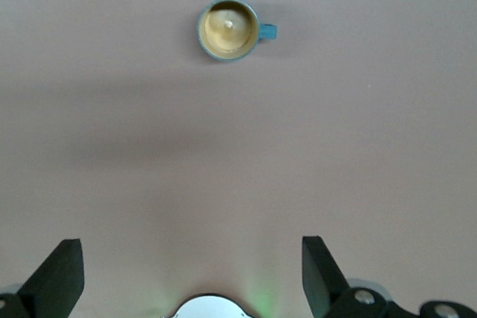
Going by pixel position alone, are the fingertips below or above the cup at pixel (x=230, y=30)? In the image, the fingertips are below the cup at pixel (x=230, y=30).
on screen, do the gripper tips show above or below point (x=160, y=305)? In the shot, the gripper tips are above point (x=160, y=305).
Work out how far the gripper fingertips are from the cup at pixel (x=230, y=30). The cup at pixel (x=230, y=30) sits 0.446m from the gripper's fingertips.
